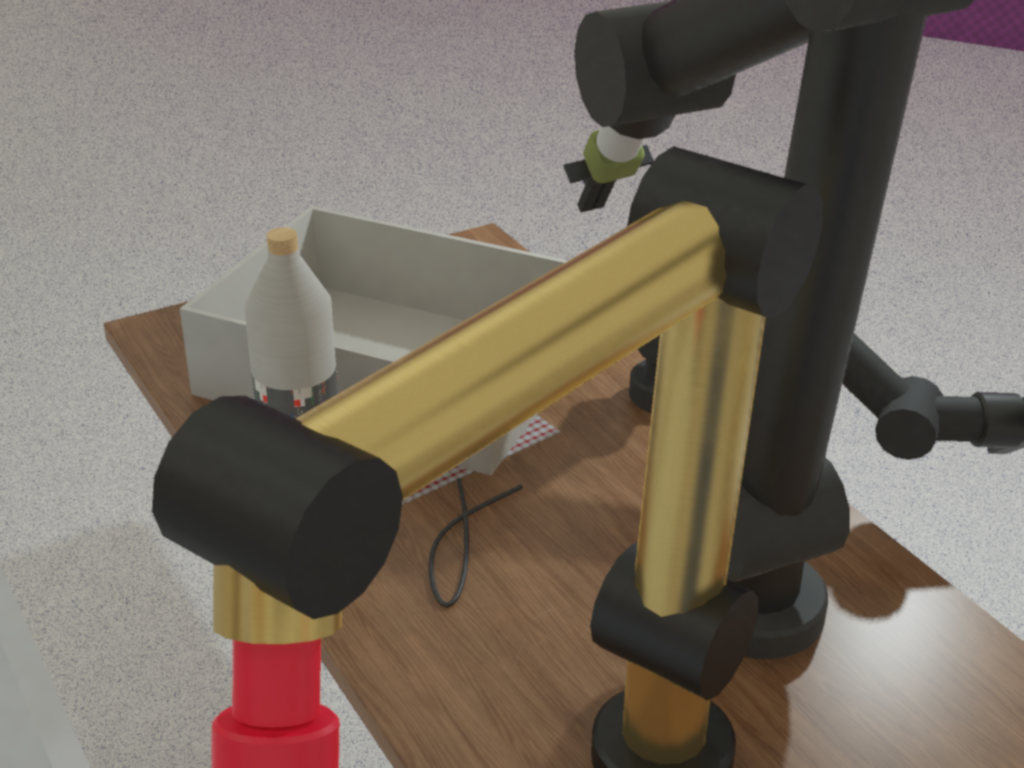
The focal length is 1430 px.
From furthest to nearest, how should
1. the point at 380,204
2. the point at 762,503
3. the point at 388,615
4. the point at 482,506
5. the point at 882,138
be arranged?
the point at 380,204 → the point at 482,506 → the point at 388,615 → the point at 762,503 → the point at 882,138

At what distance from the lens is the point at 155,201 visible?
3701 millimetres

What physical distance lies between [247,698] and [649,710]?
1.565ft

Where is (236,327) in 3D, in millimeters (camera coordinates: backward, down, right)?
(-1655, -65, -318)

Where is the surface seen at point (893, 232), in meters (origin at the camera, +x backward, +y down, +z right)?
(-3.585, -0.379, 0.953)

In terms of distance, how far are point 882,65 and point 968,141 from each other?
10.601 feet

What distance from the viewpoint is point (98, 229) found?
356.6 centimetres

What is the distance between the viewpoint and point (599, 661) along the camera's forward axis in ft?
4.473

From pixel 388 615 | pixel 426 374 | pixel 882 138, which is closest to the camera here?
pixel 426 374

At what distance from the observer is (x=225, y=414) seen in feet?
2.618

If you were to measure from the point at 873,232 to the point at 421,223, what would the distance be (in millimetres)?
2541

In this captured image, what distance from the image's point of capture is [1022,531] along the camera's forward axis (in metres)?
2.592

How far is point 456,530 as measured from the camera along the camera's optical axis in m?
1.527

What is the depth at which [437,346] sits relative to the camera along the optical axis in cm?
85.3

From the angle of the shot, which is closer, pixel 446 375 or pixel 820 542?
pixel 446 375

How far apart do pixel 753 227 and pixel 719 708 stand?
51.2cm

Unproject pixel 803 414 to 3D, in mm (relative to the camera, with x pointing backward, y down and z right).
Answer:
(-1229, 26, 250)

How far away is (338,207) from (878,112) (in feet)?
8.954

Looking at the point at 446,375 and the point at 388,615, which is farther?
the point at 388,615

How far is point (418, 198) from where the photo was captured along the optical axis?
372.7cm

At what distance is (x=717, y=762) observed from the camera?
1214mm

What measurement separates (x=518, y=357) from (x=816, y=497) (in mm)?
548
